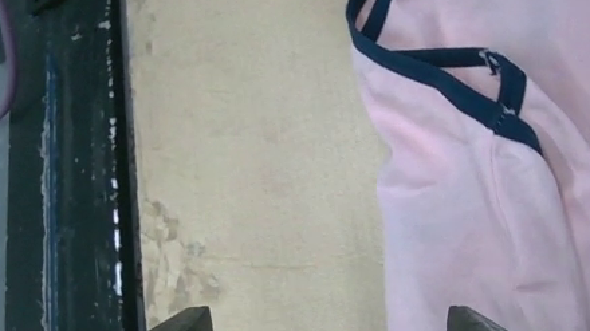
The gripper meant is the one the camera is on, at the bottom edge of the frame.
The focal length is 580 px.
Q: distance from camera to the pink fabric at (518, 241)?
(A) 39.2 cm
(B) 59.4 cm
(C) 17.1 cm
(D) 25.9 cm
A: C
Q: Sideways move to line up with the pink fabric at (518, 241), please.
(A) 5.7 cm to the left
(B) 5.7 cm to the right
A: B
